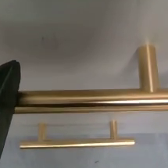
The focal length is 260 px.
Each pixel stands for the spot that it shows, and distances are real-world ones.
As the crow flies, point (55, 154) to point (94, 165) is 8.2 cm.
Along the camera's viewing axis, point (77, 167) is 51.8 cm out.
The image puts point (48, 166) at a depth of 51.9 cm.
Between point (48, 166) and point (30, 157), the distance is 4.1 cm.
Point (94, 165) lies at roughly 51.8 cm from the camera.
